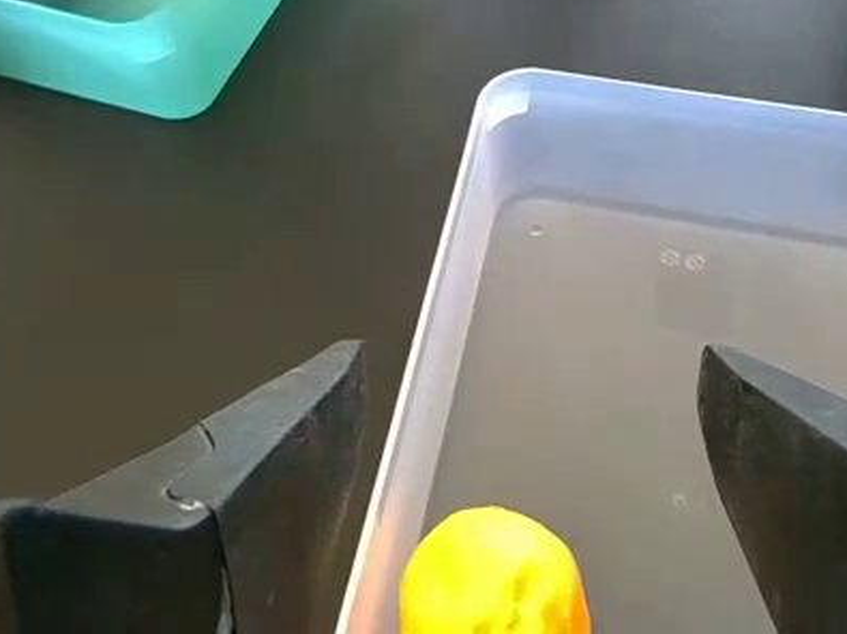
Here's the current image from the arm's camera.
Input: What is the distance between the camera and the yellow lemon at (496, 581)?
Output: 182 mm
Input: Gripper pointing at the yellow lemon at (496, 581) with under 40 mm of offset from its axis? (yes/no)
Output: no
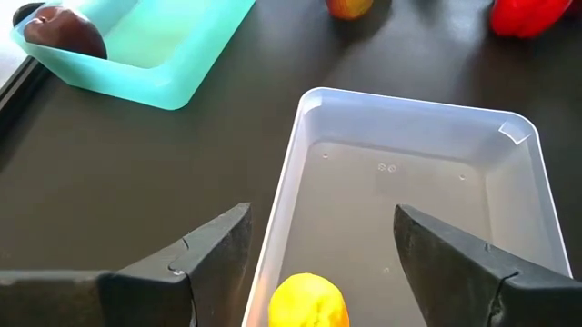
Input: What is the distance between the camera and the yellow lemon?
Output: 184 mm
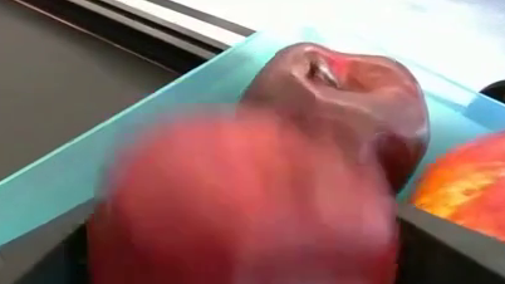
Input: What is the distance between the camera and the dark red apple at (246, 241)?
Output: 71 mm
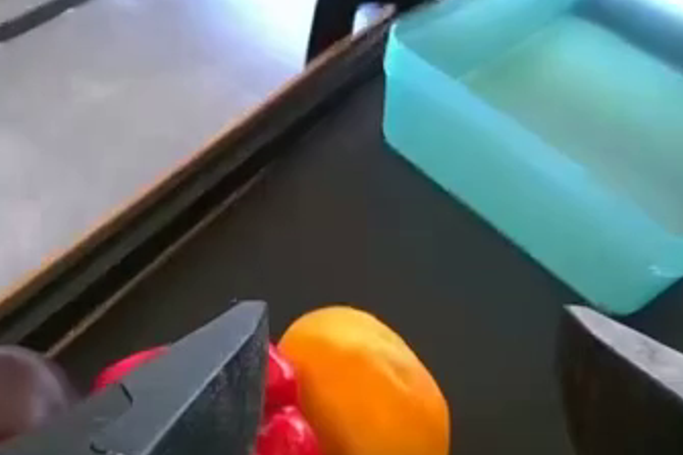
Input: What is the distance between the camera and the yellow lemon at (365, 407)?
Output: 216 mm
